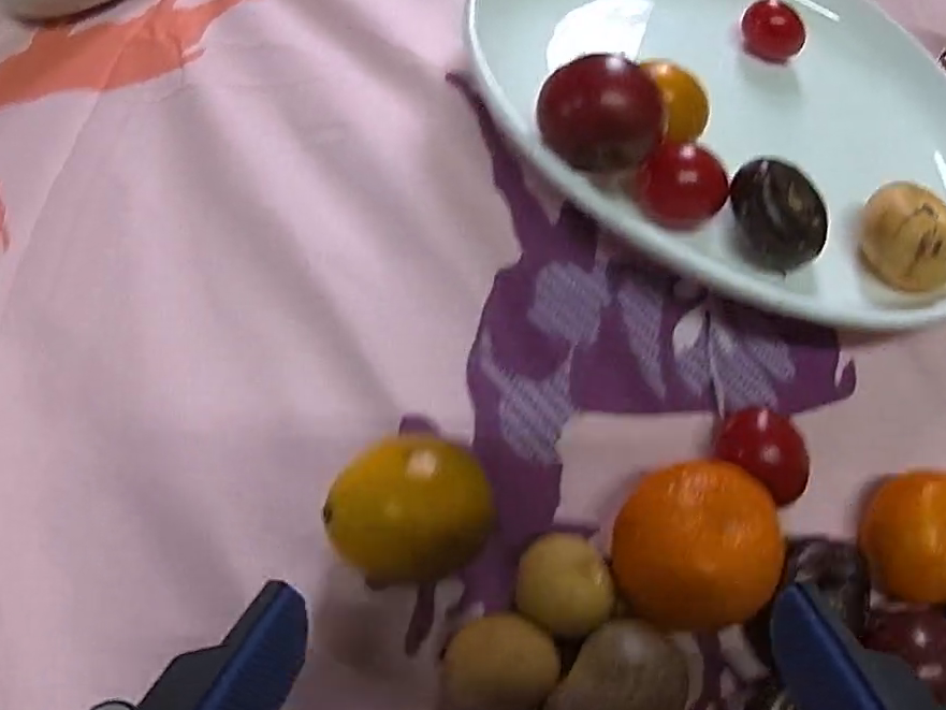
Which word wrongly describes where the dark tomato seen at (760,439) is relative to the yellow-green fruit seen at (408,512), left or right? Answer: Left.
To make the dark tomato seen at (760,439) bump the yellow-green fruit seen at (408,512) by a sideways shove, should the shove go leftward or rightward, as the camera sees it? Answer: Leftward.
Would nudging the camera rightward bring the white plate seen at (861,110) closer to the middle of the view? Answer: Yes.
